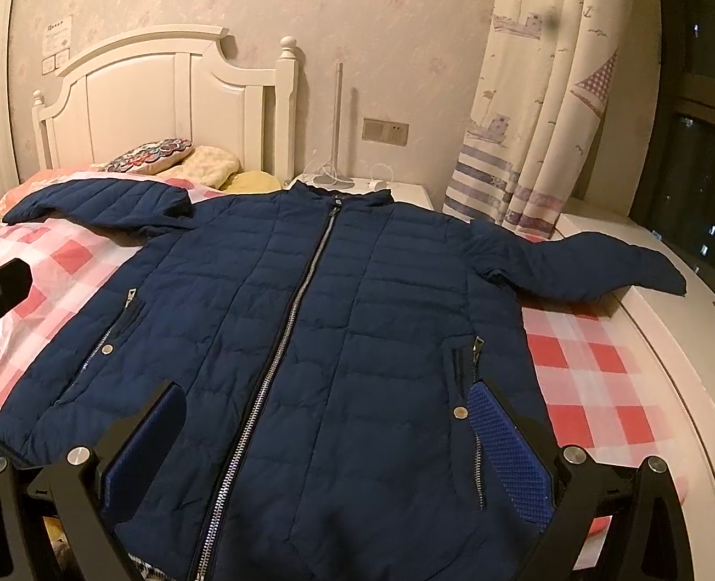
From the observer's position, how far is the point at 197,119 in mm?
1166

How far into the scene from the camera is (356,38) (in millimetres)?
1009

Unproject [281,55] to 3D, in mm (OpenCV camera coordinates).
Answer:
(-259, -868, 1014)

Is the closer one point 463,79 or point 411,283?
point 411,283

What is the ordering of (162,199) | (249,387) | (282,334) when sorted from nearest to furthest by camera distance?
(249,387) → (282,334) → (162,199)

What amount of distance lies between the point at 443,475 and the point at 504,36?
113.1 cm

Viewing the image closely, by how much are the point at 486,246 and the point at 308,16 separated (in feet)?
3.712

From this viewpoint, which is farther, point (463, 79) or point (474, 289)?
point (463, 79)

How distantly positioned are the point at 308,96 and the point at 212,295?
109.9cm

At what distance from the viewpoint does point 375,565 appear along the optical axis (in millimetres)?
162

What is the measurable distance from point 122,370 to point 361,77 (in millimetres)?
1245

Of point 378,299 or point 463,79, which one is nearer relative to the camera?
point 378,299

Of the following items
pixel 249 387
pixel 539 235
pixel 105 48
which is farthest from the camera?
pixel 105 48

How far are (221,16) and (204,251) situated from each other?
1193mm

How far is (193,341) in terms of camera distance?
296mm

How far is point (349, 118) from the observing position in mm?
1199

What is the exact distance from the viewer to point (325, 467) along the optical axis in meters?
0.216

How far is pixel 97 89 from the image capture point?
1.033 m

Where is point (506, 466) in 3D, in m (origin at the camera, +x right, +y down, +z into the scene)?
(0.044, 0.051, 0.082)

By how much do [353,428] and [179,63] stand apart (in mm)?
1468

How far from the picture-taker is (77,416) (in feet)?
0.659

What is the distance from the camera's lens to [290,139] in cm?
120.9

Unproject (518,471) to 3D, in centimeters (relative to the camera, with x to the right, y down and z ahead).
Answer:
(4.5, 4.9, 7.5)
